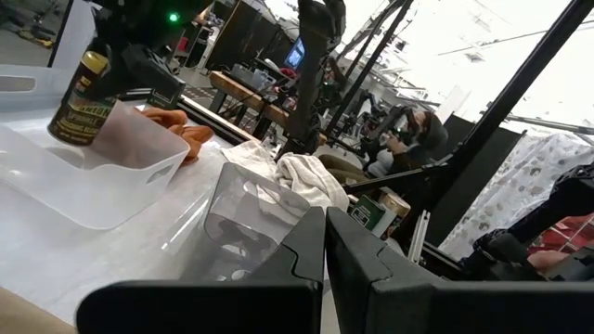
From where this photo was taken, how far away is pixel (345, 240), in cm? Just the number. 7.8
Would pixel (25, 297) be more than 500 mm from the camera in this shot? No
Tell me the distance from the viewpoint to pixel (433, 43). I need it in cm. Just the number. 446.8
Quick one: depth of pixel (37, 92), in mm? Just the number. 372
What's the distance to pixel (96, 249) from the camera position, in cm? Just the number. 28.2
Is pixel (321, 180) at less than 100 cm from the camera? Yes
